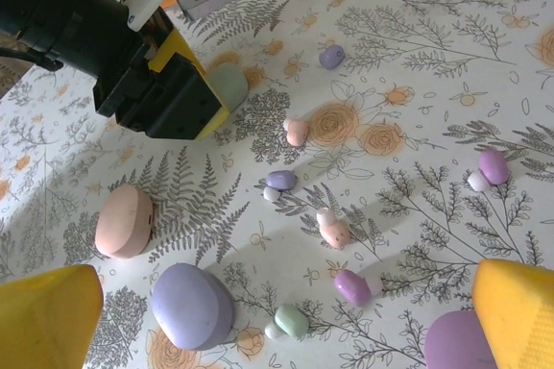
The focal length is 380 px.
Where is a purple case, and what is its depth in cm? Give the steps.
Position in the image: (191, 302)
Opposite edges: (173, 266), (213, 346)
Span in the image = √((213 − 173)² + (346 − 266)²) = 89 px
Physical span ≈ 5.7 cm
Depth = focal length × physical span ÷ span in the image = 380 × 5.7 ÷ 89 = 24.3 cm
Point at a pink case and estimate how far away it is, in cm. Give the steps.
Position in the image: (125, 217)
Opposite edges: (117, 258), (133, 186)
Span in the image = √((133 − 117)² + (258 − 186)²) = 74 px
Physical span ≈ 5.7 cm
Depth = focal length × physical span ÷ span in the image = 380 × 5.7 ÷ 74 = 29.3 cm
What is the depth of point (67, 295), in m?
0.081
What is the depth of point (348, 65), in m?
0.320
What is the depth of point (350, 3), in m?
0.358
